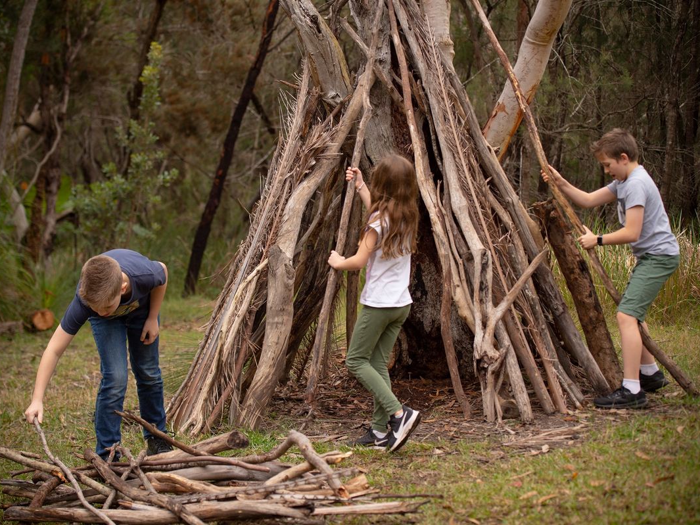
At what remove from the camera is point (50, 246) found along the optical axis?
13.0m

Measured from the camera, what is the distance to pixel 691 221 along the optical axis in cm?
881

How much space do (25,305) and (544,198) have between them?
7.38 metres

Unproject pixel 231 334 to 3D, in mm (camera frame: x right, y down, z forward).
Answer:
(-800, 484, 4963)

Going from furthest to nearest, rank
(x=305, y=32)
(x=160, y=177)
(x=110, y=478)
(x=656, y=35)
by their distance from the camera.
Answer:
(x=160, y=177) → (x=656, y=35) → (x=305, y=32) → (x=110, y=478)

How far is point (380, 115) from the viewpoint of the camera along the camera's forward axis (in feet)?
18.7

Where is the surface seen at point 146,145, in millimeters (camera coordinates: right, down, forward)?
(-3469, -1992, 12493)

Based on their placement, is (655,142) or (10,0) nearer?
(655,142)

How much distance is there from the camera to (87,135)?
1950cm

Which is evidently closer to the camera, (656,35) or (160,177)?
(656,35)

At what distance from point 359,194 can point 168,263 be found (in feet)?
31.5

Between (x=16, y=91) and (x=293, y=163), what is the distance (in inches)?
306

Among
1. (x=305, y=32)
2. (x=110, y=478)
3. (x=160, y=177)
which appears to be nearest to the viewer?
(x=110, y=478)

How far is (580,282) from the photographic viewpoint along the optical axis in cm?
508

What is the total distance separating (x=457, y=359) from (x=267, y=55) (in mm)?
10924

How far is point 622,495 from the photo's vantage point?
3.37 meters

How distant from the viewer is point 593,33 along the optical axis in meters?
9.92

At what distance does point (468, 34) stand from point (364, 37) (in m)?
5.37

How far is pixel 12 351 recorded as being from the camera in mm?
9035

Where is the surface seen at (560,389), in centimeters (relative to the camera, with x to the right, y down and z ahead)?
(135, 81, 472)

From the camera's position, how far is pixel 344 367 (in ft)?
21.4

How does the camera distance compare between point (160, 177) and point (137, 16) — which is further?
point (137, 16)

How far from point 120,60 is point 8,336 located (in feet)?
26.2
